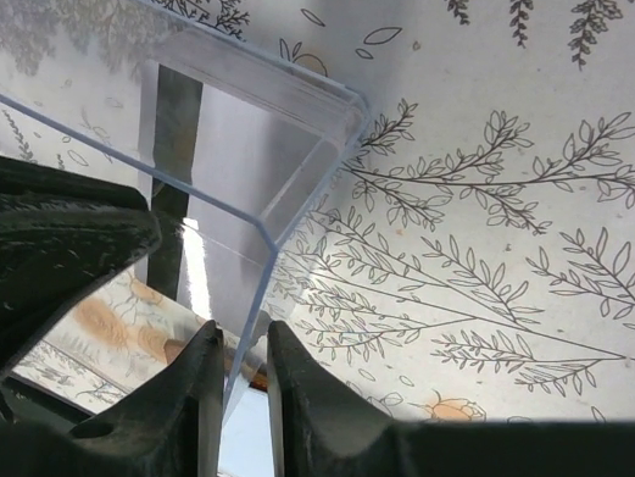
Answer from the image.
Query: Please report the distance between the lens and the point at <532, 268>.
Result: approximately 15.3 cm
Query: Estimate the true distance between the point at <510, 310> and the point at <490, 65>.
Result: approximately 7.3 cm
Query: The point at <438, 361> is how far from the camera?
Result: approximately 18.8 cm
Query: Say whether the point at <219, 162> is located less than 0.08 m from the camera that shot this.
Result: nope
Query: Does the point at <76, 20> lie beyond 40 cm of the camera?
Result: nope
